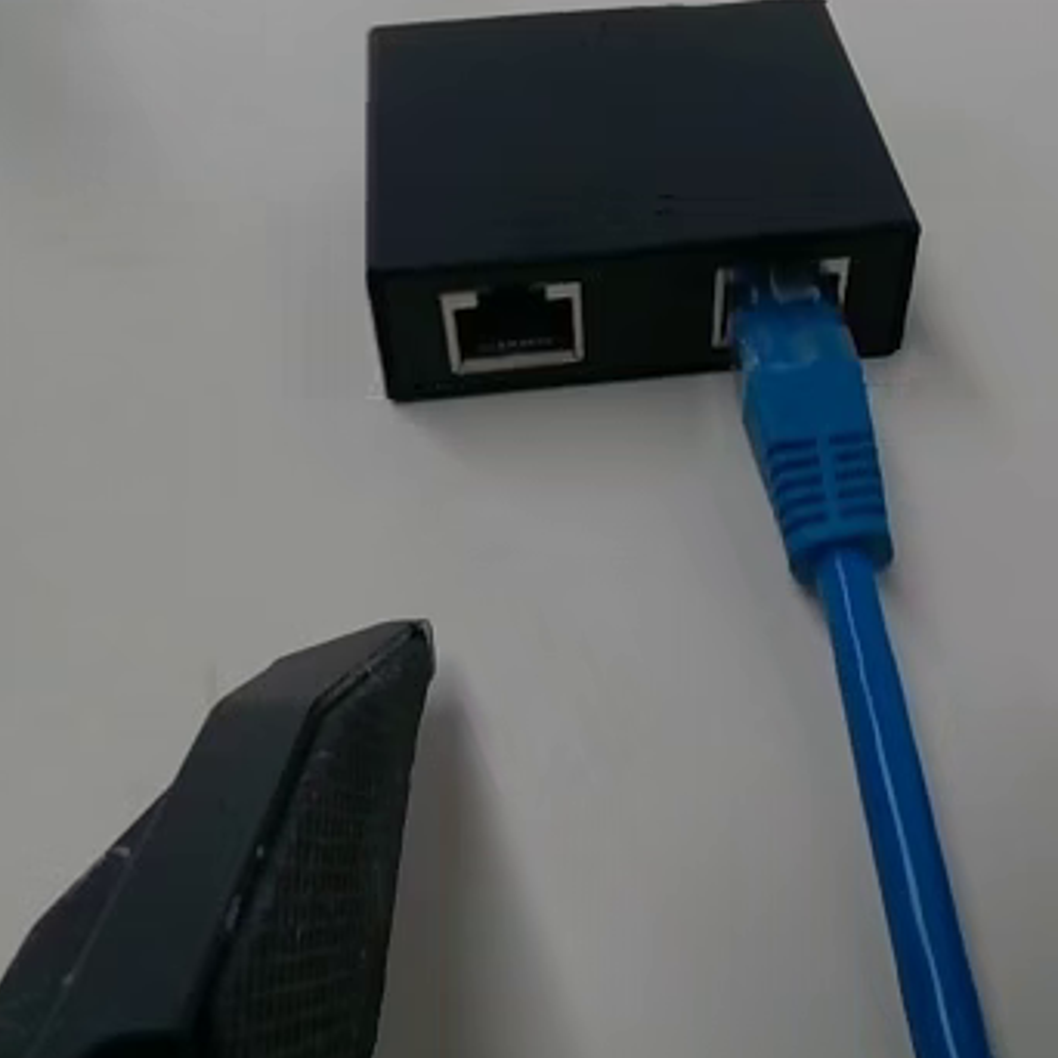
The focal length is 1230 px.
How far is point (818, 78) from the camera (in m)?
0.15
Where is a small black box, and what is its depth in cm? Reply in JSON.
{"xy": [576, 168], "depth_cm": 13.8}
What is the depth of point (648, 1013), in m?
0.10
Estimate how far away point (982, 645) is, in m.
0.12
